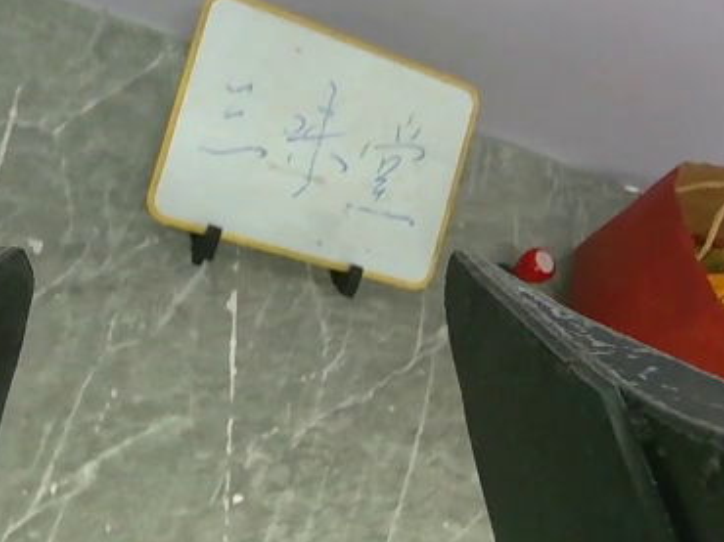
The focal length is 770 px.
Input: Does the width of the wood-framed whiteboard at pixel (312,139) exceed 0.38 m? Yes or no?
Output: No.
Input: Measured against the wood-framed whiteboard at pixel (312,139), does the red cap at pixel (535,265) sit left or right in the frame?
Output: Right.
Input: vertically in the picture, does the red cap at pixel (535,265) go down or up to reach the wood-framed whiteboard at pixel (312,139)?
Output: Up.
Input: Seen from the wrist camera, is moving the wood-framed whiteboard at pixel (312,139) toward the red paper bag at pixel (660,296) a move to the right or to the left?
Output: Right.
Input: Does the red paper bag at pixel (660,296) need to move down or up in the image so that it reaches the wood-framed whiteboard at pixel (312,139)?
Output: Up.
